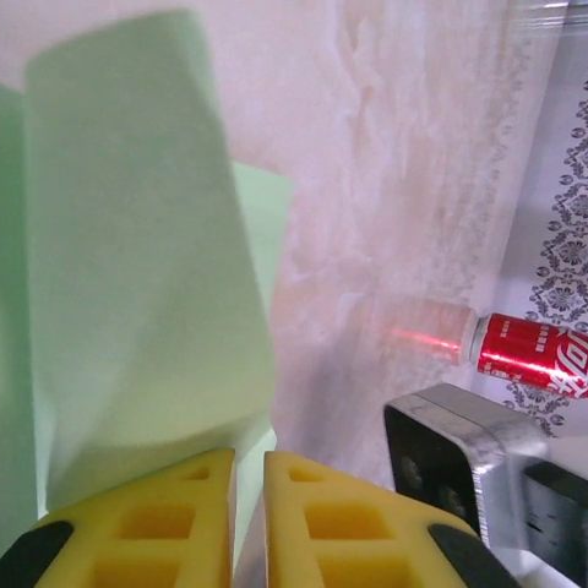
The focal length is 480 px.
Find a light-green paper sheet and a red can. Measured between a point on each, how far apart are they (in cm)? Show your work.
Light-green paper sheet: pixel (71, 248), depth ≈ 6.5 cm
Red can: pixel (566, 361), depth ≈ 45.2 cm
Gap across the image ≈ 33.4 cm
Depth gap = 45.2 - 6.5 = 38.7 cm
Straight-line distance = sqrt(gap across the image^2 + depth gap^2) = sqrt(33.4^2 + 38.7^2) = 51.1 cm
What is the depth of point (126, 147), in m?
0.067
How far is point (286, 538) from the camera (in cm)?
6.1
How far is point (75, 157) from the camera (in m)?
0.062
